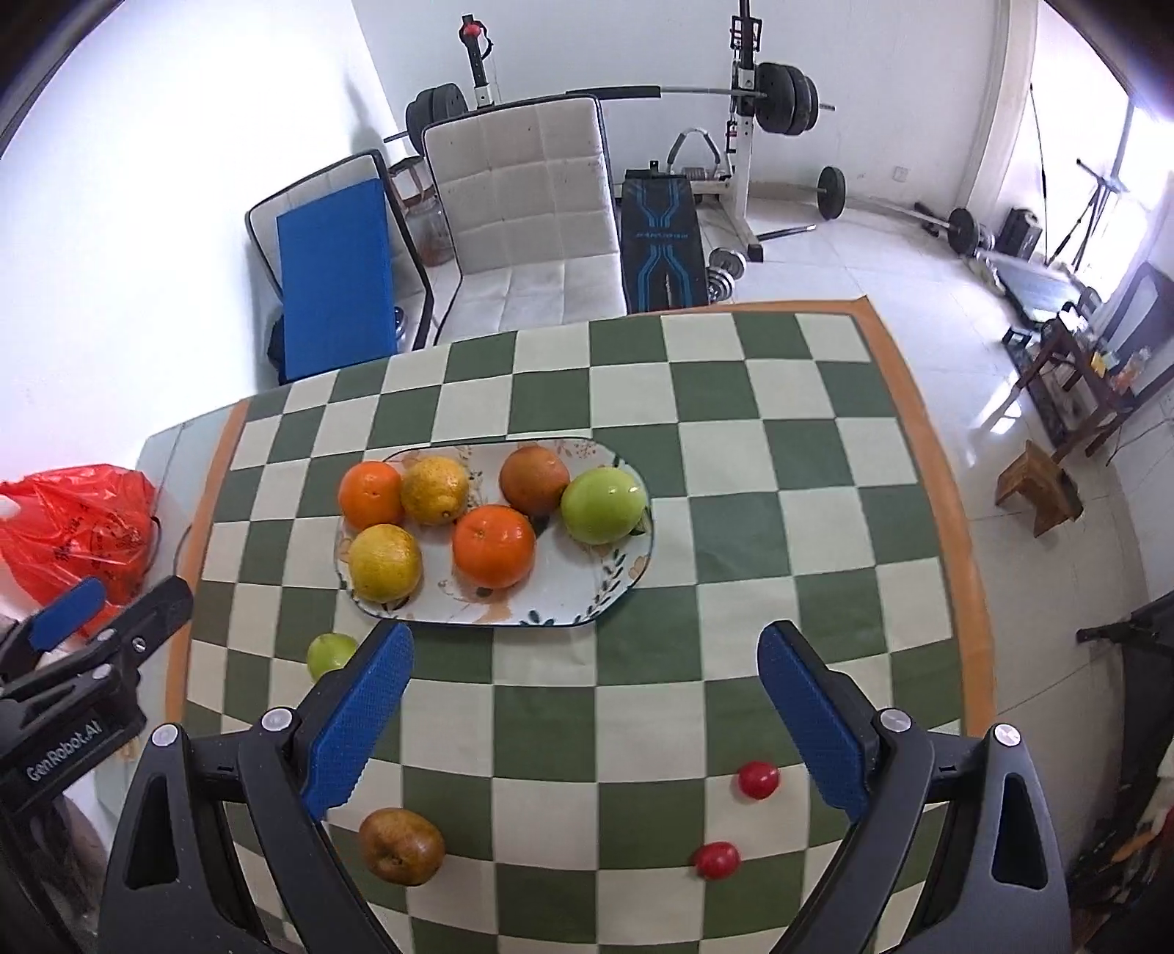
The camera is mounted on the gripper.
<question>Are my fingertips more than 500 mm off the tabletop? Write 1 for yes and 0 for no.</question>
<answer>0.</answer>
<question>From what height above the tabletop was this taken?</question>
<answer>The camera is at 340 mm.</answer>
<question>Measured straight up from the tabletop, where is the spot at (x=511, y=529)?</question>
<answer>It's 51 mm up.</answer>
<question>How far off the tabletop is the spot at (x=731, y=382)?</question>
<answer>It's 0 mm up.</answer>
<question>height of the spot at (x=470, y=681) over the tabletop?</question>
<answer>It's 0 mm up.</answer>
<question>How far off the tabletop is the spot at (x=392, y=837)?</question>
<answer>Its height is 54 mm.</answer>
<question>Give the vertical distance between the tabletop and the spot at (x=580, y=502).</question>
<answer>Its height is 52 mm.</answer>
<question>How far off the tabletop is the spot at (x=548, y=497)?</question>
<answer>It's 46 mm up.</answer>
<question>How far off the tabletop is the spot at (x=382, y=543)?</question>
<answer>Its height is 63 mm.</answer>
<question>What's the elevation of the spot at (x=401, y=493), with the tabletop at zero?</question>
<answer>It's 51 mm up.</answer>
